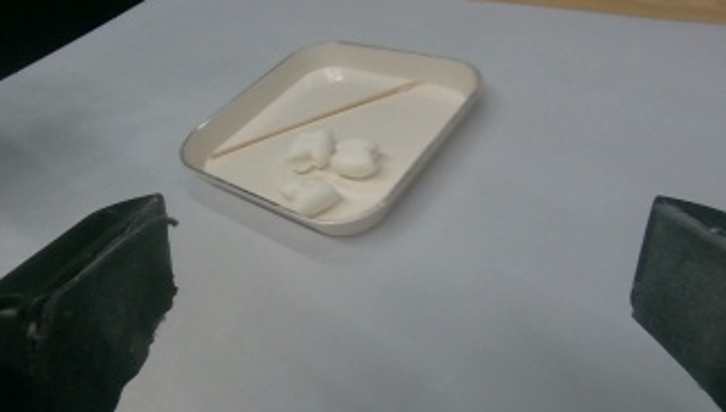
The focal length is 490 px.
depth at the surface at column 550, row 153 = 261mm
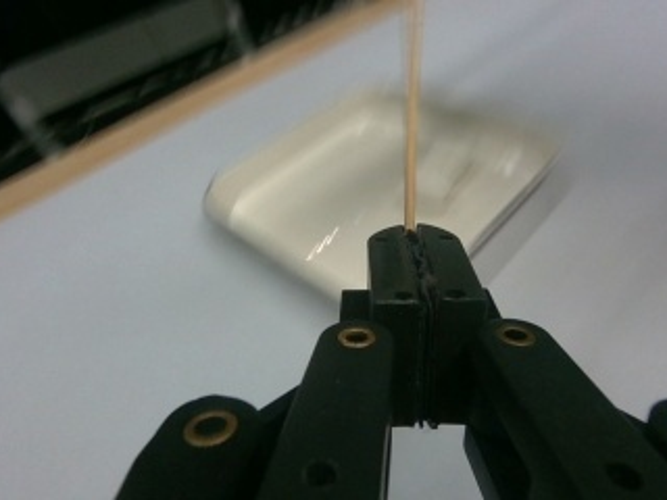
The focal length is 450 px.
depth at the surface at column 107, row 405 = 192mm
